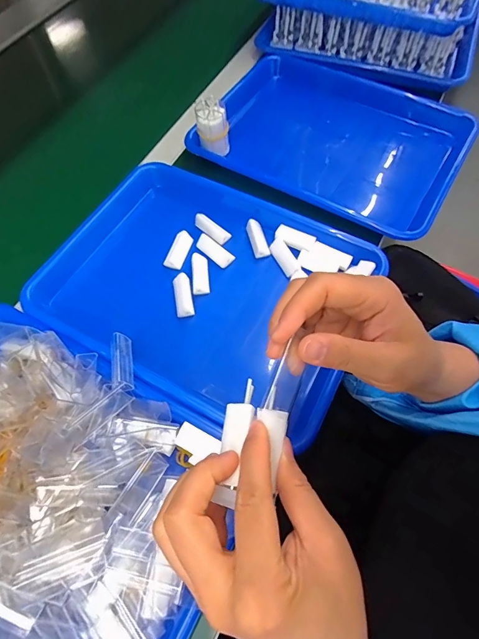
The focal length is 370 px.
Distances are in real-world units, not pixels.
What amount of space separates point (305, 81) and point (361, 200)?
0.809 feet

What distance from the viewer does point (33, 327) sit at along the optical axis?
0.362m

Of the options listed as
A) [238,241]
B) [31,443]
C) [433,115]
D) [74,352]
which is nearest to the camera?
[31,443]

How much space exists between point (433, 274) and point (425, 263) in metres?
0.025

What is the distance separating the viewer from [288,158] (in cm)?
69.3

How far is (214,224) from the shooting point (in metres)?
0.442

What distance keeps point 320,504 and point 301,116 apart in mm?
621

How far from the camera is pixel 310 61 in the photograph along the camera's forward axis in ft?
1.831

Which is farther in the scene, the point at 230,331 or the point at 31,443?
the point at 230,331

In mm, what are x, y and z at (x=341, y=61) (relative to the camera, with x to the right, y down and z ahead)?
(156, -395, 562)

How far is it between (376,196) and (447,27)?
0.863 feet

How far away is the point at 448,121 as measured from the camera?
1.685 feet

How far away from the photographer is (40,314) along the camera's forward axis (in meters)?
0.375

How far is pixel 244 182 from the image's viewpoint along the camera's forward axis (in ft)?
1.613

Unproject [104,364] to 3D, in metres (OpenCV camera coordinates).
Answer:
(-0.128, 0.042, 0.346)

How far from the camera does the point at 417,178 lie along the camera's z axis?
49.4 cm

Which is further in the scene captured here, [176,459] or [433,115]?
[433,115]

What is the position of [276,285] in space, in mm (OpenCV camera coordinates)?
(42, -38, 411)

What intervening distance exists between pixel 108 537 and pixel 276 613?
16.5cm

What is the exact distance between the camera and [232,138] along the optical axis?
695 millimetres

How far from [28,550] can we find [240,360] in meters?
0.230

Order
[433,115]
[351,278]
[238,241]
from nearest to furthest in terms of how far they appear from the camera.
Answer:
[351,278]
[238,241]
[433,115]

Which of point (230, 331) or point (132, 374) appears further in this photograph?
point (230, 331)
